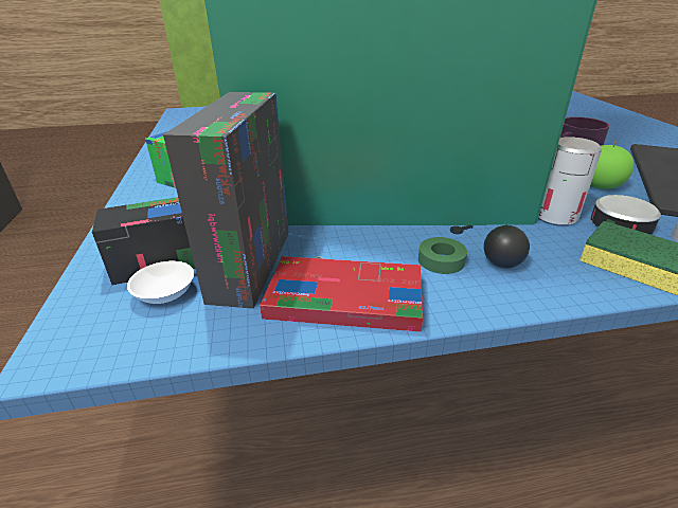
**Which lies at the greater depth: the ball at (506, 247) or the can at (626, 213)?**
the can

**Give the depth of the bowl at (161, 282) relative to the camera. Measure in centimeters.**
approx. 55 cm

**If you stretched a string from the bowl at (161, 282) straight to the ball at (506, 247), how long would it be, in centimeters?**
approx. 44 cm

